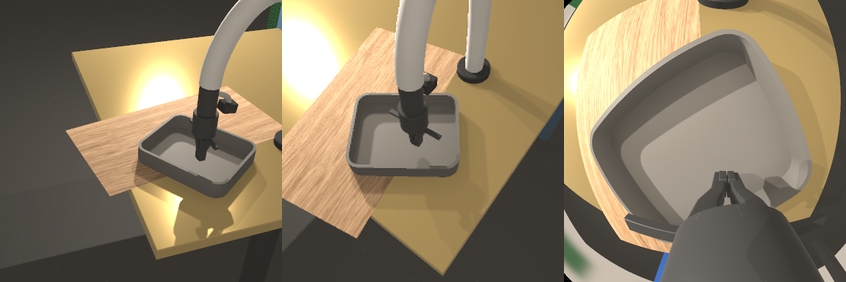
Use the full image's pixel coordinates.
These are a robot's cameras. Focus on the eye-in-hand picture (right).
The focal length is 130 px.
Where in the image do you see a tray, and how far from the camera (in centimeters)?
(701, 130), 15.3 centimeters

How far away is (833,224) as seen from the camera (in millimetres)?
954

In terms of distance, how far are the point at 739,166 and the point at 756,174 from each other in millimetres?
28

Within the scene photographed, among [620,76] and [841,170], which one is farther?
[841,170]

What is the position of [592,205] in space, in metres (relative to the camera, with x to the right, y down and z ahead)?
(-1.878, 1.028, 1.286)

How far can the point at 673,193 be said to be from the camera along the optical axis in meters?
0.17

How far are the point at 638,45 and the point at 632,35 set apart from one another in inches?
1.22

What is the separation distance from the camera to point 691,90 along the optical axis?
14.5 centimetres

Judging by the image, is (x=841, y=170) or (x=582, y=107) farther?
(x=841, y=170)

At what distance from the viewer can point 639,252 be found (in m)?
1.38

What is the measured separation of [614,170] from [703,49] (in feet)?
0.66

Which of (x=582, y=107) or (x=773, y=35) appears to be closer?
(x=773, y=35)

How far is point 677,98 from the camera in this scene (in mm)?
149

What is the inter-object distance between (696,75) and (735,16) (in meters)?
0.12

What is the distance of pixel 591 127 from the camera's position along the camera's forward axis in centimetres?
17.6

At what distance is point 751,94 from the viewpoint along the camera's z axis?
139 millimetres

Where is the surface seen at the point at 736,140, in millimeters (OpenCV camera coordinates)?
(39, 0, 150)

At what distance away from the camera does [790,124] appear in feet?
0.36
